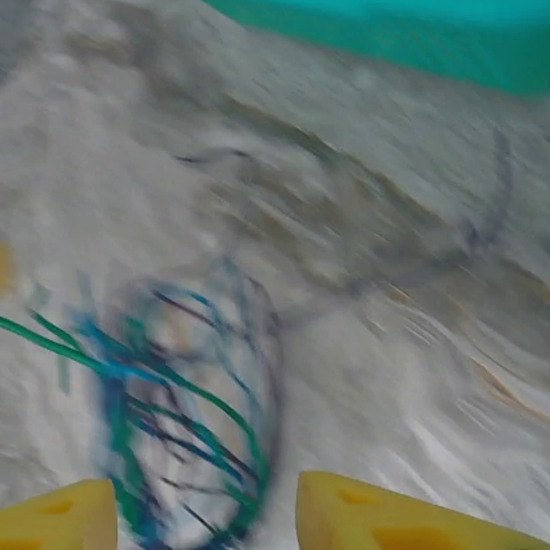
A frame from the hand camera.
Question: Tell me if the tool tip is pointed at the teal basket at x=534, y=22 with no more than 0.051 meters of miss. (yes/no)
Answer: no

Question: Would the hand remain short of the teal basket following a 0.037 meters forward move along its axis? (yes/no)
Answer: yes

